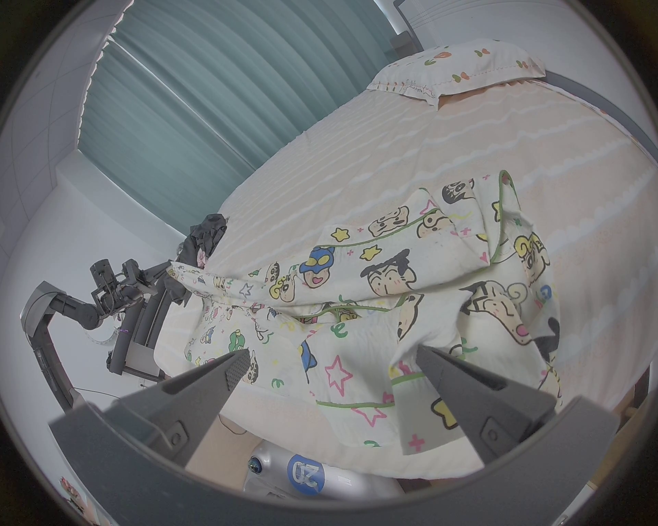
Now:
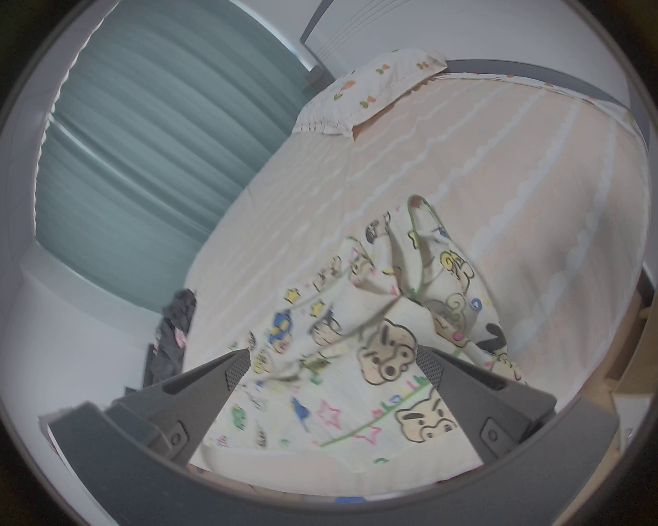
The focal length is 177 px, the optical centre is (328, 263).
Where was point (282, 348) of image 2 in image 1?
[313, 281]
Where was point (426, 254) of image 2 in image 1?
[502, 233]
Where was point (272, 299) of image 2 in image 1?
[310, 237]
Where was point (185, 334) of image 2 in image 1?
[207, 255]
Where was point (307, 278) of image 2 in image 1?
[360, 223]
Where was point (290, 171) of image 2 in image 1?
[359, 123]
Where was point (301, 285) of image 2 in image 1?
[353, 227]
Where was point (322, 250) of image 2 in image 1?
[381, 200]
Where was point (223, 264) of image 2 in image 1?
[264, 197]
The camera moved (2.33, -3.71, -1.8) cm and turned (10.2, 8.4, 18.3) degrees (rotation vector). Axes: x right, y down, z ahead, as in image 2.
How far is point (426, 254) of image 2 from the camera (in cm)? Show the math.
Same point in image 1: (502, 233)
Lens distortion: too large to triangulate
Estimated depth ≈ 16.1 cm
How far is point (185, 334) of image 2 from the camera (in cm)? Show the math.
Same point in image 1: (207, 255)
Lens distortion: too large to triangulate
Estimated depth ≈ 62.7 cm
